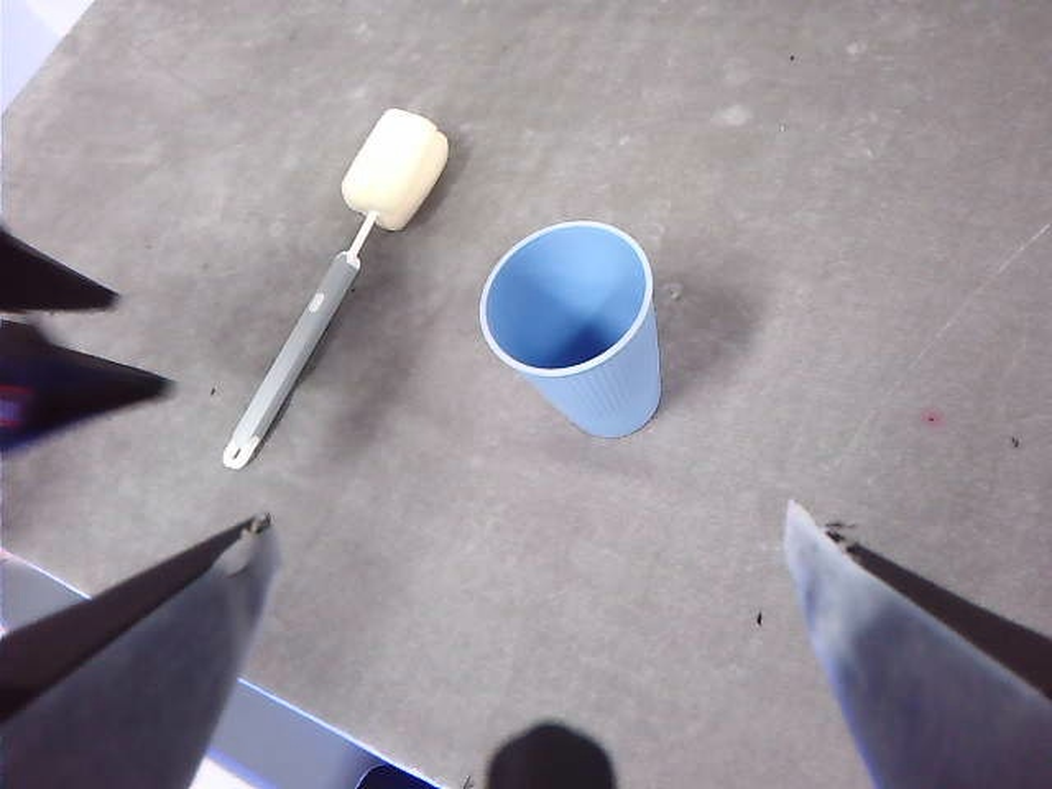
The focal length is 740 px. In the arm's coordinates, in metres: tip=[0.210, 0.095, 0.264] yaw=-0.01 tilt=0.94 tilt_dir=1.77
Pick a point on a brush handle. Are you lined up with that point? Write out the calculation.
Brush handle: pixel (286, 369)
Where the gripper would land if lowered straight down: (676, 721)
Gap right in the picture ≈ -0.238 m
Gap up in the picture ≈ 0.218 m
Picture right, in the arm's axes = (cos(yaw), sin(yaw)) = (cos(-0.01), sin(-0.01)) = (1.000, -0.010)
Picture up, in the arm's axes = (-sin(yaw), cos(yaw)) = (0.010, 1.000)
Move = gap right · picture right + gap up · picture up = -0.238 · (1.000, -0.010) + 0.218 · (0.010, 1.000) = (-0.236, 0.220) m
New position = tip + move = (0.210, 0.095) + (-0.236, 0.220) = (-0.026, 0.315) m
Distance to move = √((-0.236)² + 0.220²) = 0.323 m
Lined up (within 0.02 m)? 0.323 ≥ 0.02, so no
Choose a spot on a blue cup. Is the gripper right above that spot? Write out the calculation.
Blue cup: pixel (567, 299)
Where the gripper would land if lowered straight down: (676, 721)
Gap right in the picture ≈ -0.035 m
Gap up in the picture ≈ 0.201 m
Picture right, in the arm's axes = (cos(yaw), sin(yaw)) = (cos(-0.01), sin(-0.01)) = (1.000, -0.010)
Picture up, in the arm's axes = (-sin(yaw), cos(yaw)) = (0.010, 1.000)
Move = gap right · picture right + gap up · picture up = -0.035 · (1.000, -0.010) + 0.201 · (0.010, 1.000) = (-0.033, 0.201) m
New position = tip + move = (0.210, 0.095) + (-0.033, 0.201) = (0.177, 0.296) m
Distance to move = √((-0.033)² + 0.201²) = 0.204 m
Lined up (within 0.02 m)? 0.204 ≥ 0.02, so no
